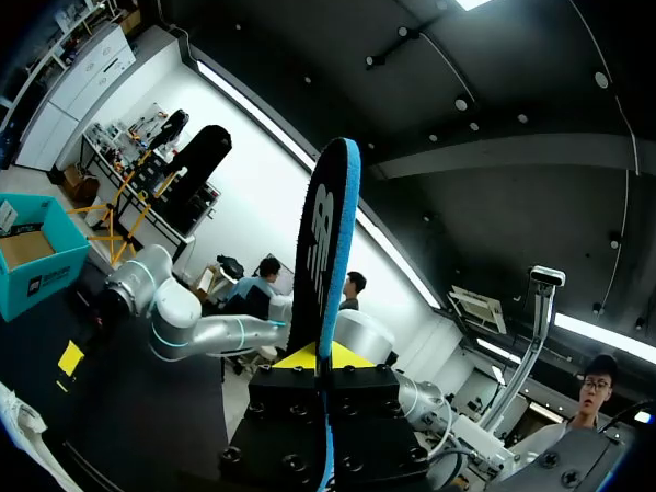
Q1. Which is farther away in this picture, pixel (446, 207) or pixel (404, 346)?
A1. pixel (404, 346)

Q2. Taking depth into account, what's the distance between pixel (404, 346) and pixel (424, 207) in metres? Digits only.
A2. 2.83

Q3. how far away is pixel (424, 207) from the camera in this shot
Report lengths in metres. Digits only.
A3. 3.51

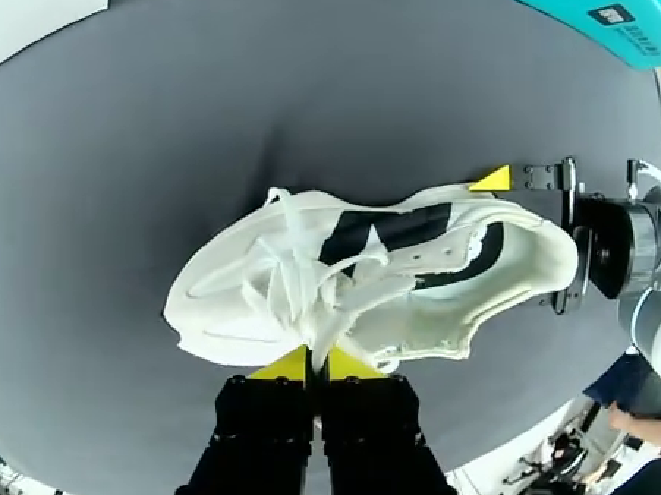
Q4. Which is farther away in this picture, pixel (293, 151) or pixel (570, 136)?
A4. pixel (570, 136)

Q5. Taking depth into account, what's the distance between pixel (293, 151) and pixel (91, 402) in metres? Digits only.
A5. 0.34

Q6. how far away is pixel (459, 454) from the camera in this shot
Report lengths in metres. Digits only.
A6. 0.39

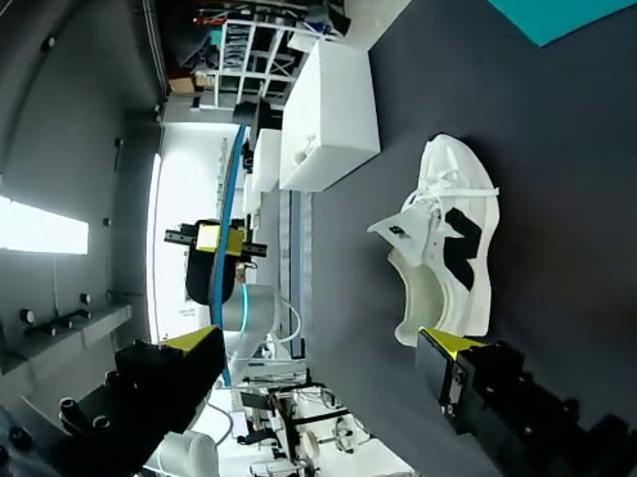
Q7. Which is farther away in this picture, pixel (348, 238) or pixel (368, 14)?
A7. pixel (368, 14)

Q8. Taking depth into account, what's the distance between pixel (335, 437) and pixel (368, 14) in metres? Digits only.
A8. 4.34

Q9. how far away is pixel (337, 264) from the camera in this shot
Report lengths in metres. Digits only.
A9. 0.77

